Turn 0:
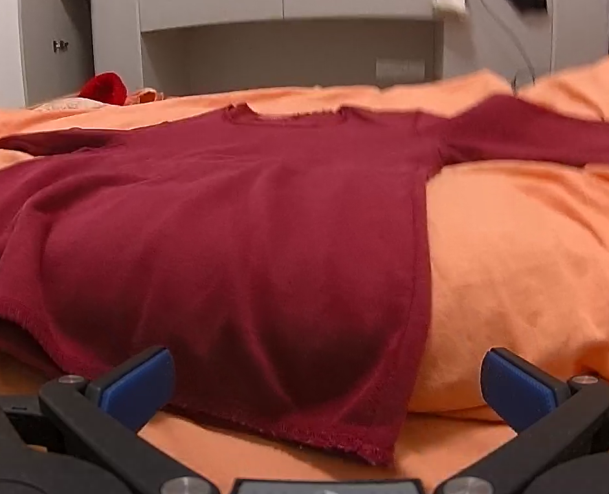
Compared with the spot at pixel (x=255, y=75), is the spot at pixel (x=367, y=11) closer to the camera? yep
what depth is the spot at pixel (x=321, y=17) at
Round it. 1.8 meters
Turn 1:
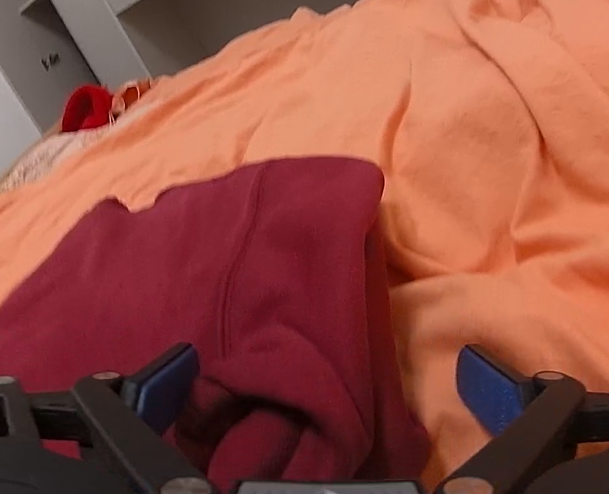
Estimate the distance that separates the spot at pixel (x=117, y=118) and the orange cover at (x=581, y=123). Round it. 1.4 meters
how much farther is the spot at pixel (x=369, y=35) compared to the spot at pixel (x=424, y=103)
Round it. 0.2 meters
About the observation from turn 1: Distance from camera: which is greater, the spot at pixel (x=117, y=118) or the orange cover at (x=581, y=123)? the spot at pixel (x=117, y=118)
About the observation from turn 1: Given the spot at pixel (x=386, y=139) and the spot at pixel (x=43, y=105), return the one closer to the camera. the spot at pixel (x=386, y=139)
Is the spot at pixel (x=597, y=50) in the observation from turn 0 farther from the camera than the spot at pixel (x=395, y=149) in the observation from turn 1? yep
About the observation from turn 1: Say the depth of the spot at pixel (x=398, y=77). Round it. 0.3 meters
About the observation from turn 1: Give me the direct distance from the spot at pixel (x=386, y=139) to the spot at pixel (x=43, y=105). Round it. 2.2 meters
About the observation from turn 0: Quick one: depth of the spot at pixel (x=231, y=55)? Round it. 2.4 meters
